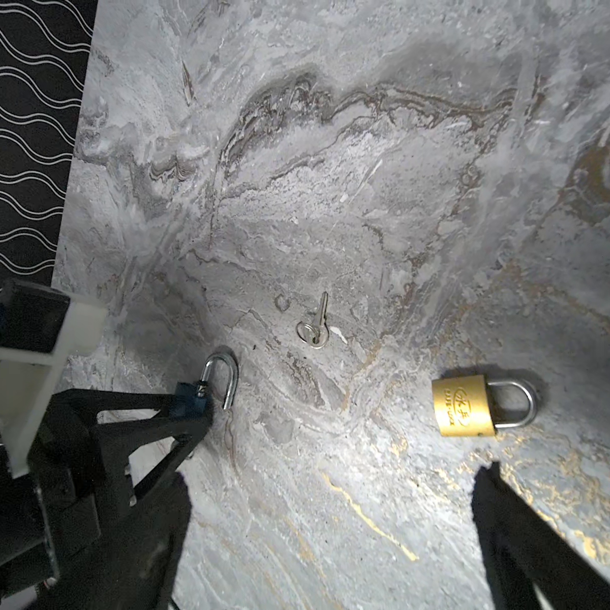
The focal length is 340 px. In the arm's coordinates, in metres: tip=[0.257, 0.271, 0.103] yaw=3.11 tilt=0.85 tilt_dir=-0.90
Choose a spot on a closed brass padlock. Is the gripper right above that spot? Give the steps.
Closed brass padlock: pixel (465, 407)
Spot straight below the gripper: (437, 428)
Gap right in the picture ≈ 0.017 m
Gap up in the picture ≈ 0.013 m
Picture right, in the arm's axes = (cos(yaw), sin(yaw)) = (cos(3.11), sin(3.11)) = (-1.000, 0.032)
Picture up, in the arm's axes = (-sin(yaw), cos(yaw)) = (-0.032, -1.000)
Move = gap right · picture right + gap up · picture up = 0.017 · (-1.000, 0.032) + 0.013 · (-0.032, -1.000) = (-0.017, -0.012) m
New position = tip + move = (0.257, 0.271) + (-0.017, -0.012) = (0.240, 0.259) m
Length of the move = √((-0.017)² + (-0.012)²) = 0.021 m
Lined up (within 0.02 m)? 0.021 ≥ 0.02, so no
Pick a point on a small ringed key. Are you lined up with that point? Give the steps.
Small ringed key: pixel (316, 327)
Spot straight below the gripper: (437, 428)
Gap right in the picture ≈ -0.074 m
Gap up in the picture ≈ 0.050 m
Picture right, in the arm's axes = (cos(yaw), sin(yaw)) = (cos(3.11), sin(3.11)) = (-1.000, 0.032)
Picture up, in the arm's axes = (-sin(yaw), cos(yaw)) = (-0.032, -1.000)
Move = gap right · picture right + gap up · picture up = -0.074 · (-1.000, 0.032) + 0.050 · (-0.032, -1.000) = (0.072, -0.052) m
New position = tip + move = (0.257, 0.271) + (0.072, -0.052) = (0.329, 0.219) m
Length of the move = √(0.072² + (-0.052)²) = 0.089 m
Lined up (within 0.02 m)? 0.089 ≥ 0.02, so no
